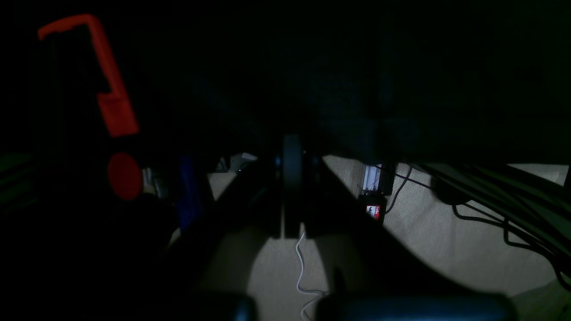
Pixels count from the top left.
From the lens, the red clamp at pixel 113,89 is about 11.4 cm away.
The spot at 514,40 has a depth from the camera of 12.5 cm.
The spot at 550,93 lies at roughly 13.4 cm from the camera.
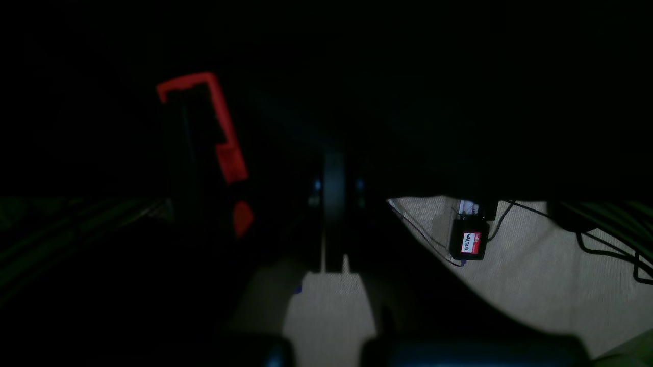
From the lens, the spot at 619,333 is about 104.1 cm away.
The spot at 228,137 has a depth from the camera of 14.1 cm.
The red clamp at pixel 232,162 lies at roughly 14.5 cm from the camera.
